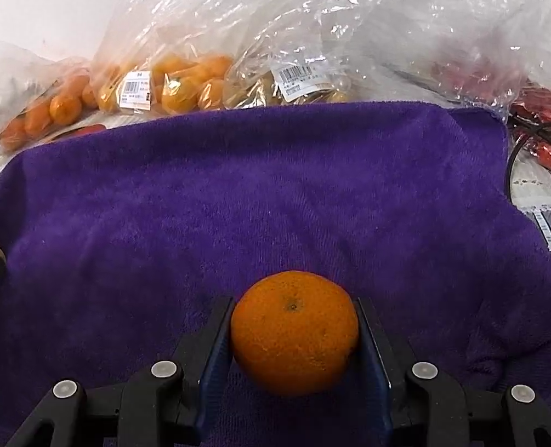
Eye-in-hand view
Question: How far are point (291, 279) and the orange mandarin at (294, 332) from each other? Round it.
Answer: 0.02 metres

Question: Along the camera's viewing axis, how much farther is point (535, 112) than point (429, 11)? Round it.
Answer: 0.03 metres

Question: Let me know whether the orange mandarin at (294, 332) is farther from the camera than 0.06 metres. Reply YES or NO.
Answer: YES

